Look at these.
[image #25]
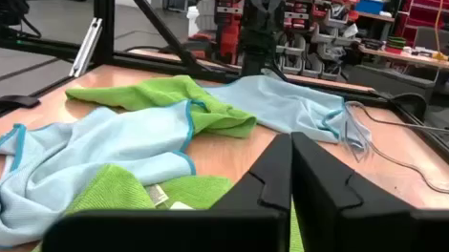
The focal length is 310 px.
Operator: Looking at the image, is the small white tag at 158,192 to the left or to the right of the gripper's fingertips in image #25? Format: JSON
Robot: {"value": "left"}
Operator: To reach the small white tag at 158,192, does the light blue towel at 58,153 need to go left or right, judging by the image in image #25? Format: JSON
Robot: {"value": "right"}
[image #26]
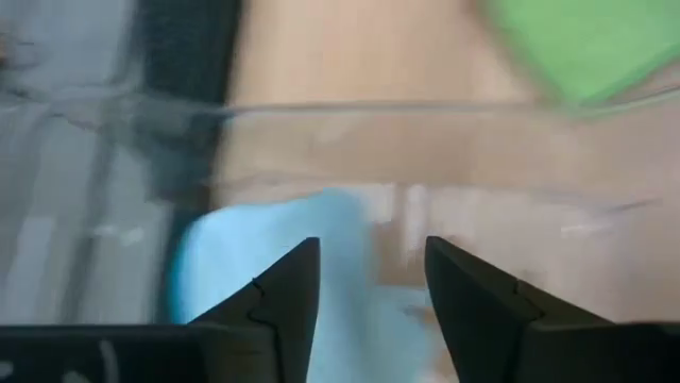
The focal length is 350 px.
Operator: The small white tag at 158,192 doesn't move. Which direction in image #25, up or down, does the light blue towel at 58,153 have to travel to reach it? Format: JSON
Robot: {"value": "down"}
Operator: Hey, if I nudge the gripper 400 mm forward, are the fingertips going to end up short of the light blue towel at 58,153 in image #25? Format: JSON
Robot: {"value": false}
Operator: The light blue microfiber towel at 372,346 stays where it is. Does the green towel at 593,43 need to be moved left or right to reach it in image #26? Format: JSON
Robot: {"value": "left"}
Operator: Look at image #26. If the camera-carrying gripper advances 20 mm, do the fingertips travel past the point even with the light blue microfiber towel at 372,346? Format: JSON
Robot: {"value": false}
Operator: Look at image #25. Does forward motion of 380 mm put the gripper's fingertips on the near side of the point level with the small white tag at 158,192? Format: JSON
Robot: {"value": false}
